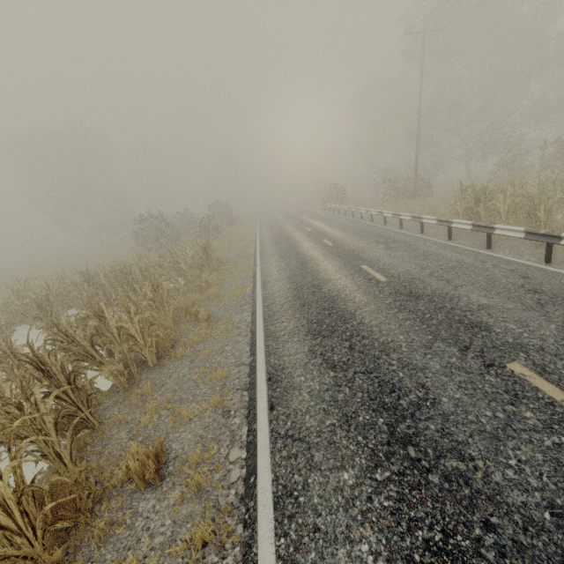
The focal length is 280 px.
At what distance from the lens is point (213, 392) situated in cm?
517

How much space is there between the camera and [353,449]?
3301 millimetres

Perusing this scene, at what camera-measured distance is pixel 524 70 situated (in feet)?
73.9

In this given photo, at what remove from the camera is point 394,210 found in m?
18.8

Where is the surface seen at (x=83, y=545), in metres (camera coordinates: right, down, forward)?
(-2.18, 2.90, 3.10)

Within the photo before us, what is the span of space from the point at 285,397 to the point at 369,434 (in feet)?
4.67

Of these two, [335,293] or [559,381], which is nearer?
[559,381]

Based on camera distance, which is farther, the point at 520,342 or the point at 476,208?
the point at 476,208

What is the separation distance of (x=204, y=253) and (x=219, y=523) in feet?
40.3

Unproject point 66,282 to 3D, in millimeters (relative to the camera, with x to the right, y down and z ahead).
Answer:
(-9873, 20, 12922)

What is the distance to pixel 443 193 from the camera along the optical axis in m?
24.1

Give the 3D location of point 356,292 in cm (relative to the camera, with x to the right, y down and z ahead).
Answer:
(200, 27, 756)

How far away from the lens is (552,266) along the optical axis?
7.27m

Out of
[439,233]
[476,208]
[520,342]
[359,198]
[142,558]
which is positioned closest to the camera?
[142,558]

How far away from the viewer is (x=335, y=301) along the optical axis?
727cm

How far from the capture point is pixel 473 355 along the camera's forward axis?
14.2ft

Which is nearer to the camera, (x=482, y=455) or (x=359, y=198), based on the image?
(x=482, y=455)

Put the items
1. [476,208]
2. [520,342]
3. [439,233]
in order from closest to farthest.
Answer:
[520,342] → [476,208] → [439,233]

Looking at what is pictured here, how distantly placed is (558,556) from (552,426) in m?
1.34

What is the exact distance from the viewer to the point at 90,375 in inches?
299
